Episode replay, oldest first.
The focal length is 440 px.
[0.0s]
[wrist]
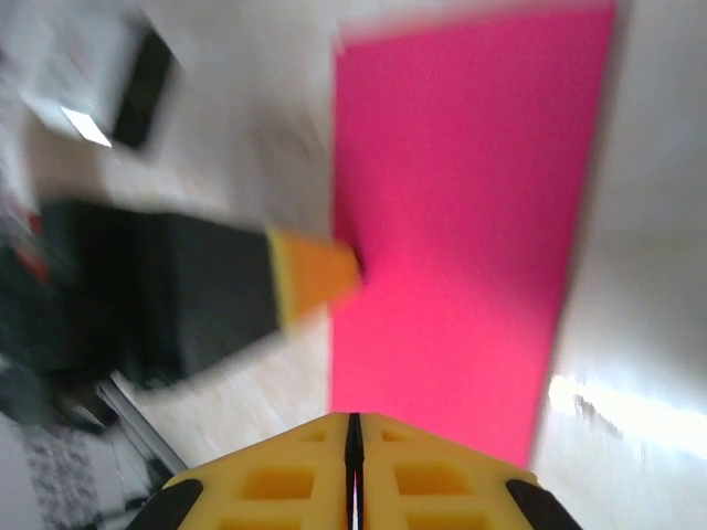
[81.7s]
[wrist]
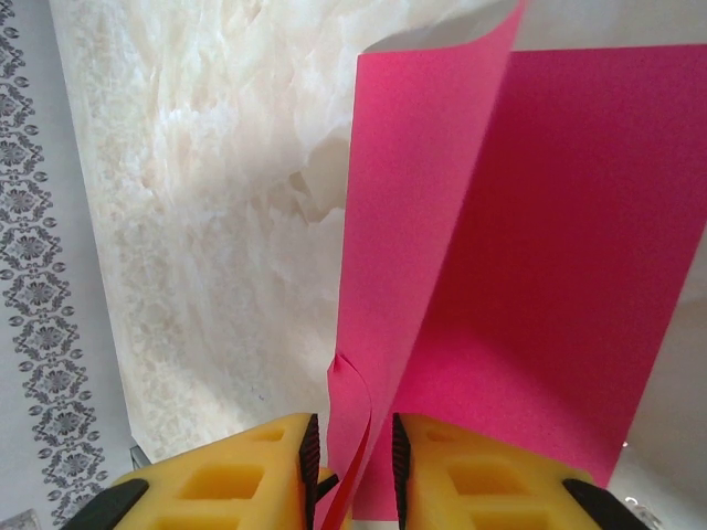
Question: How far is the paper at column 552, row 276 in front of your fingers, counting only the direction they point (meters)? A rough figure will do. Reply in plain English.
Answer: Projected onto the approach axis, the distance from the fingertips to the paper at column 552, row 276 comes to 0.01 meters.

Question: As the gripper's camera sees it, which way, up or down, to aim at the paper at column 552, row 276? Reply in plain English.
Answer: In this camera frame, the fingers aim at the paper at column 552, row 276 once they move up.

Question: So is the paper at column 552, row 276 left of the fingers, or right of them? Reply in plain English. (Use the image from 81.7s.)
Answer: To line up with the paper at column 552, row 276, the gripper must shift right.

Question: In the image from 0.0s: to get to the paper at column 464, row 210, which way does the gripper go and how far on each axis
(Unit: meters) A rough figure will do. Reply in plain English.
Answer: The displacement from the fingertips to the paper at column 464, row 210 in the end-effector frame is 0.03 meters to the right, 0.03 meters up and 0.06 meters forward.

